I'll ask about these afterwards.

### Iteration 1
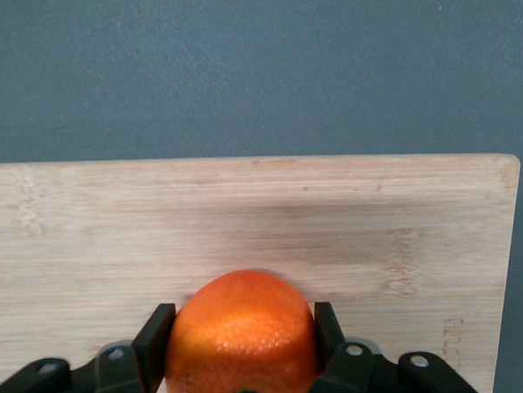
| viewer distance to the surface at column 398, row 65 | 17 cm |

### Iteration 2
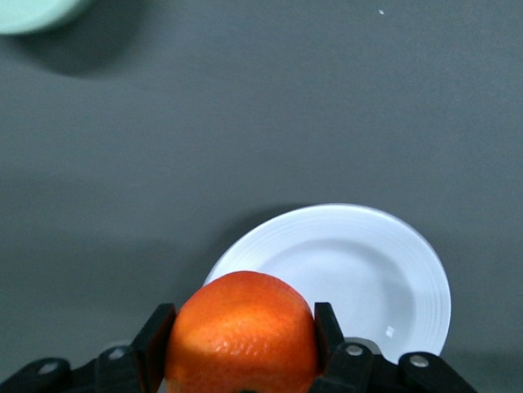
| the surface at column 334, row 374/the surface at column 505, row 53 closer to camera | the surface at column 334, row 374 |

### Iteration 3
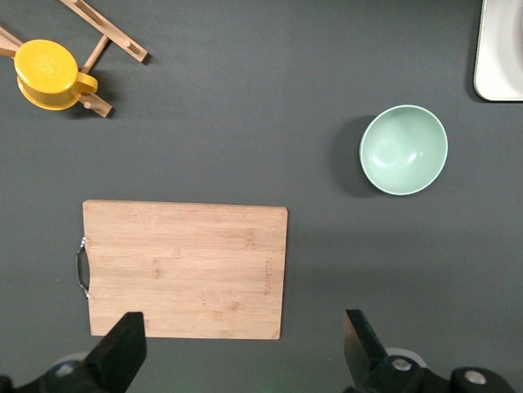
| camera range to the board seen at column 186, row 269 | 58 cm |
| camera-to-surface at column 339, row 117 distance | 55 cm |
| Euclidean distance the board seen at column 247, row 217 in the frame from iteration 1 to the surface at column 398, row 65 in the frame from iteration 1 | 11 cm |
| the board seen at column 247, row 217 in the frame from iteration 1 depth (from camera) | 17 cm |
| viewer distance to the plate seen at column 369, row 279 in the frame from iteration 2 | 30 cm |
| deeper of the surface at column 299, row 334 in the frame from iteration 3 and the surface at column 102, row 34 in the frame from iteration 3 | the surface at column 299, row 334 in the frame from iteration 3 |
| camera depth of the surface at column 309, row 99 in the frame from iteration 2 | 28 cm |
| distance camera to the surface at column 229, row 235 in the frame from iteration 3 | 57 cm |
